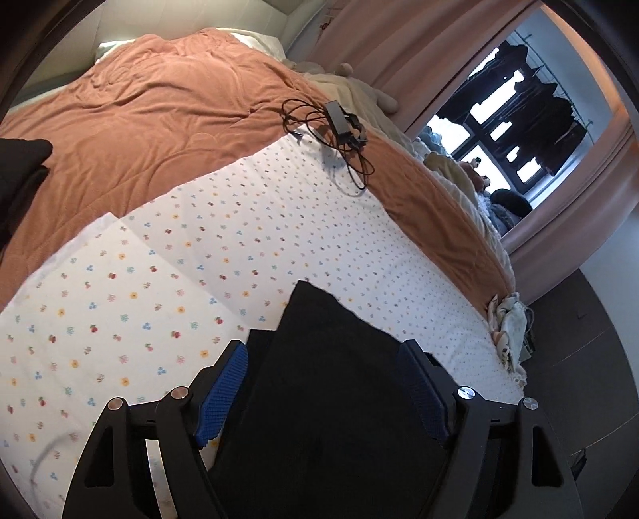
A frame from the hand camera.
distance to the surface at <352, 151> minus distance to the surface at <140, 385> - 423 mm.
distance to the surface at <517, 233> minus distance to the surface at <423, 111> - 172 mm.
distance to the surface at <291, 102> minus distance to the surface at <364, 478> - 310 mm.
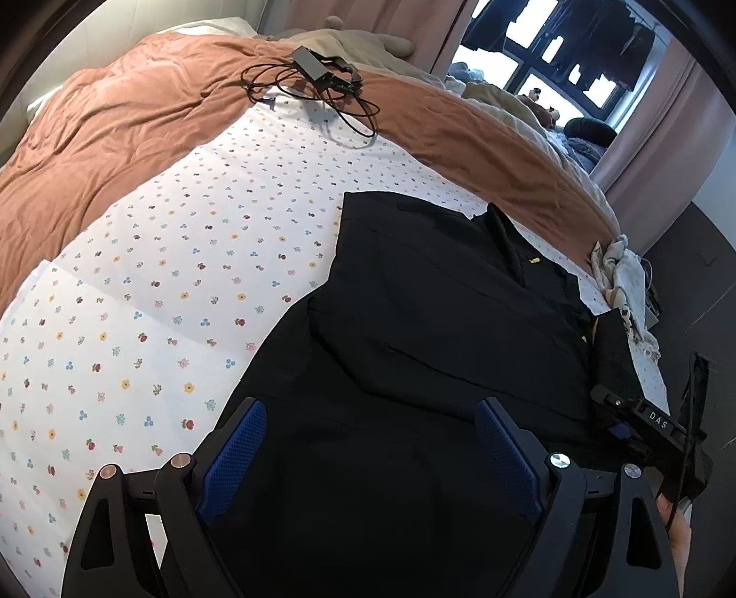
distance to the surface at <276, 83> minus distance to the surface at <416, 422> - 227 mm.
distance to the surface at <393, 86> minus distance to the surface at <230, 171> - 185 mm.
